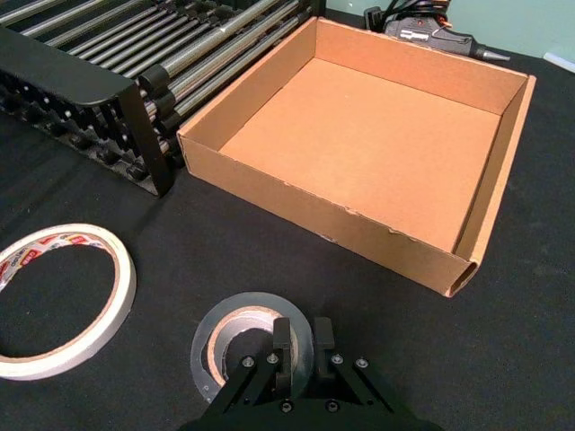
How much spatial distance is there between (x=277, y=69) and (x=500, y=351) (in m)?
0.27

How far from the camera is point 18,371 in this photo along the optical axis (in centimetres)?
17.3

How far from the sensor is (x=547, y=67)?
0.36 meters

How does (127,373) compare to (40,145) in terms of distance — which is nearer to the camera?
(127,373)

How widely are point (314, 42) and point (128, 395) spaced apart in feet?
1.11

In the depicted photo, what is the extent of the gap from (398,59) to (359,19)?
138 millimetres

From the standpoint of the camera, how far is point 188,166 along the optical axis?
0.26 m

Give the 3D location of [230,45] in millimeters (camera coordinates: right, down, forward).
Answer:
(-43, -128, 256)

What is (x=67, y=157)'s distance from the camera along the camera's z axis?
280mm

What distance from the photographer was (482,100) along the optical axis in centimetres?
31.2

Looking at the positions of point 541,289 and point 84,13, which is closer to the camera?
point 541,289

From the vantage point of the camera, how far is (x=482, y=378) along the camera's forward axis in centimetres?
18.2

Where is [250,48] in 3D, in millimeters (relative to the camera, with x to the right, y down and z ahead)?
(-32, -141, 286)

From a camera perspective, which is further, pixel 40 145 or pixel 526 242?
pixel 40 145

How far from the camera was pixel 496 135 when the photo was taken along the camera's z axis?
0.972 ft

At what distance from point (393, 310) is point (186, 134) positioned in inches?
6.80

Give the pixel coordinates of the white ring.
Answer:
(67, 300)

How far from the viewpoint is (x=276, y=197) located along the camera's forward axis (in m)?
0.23
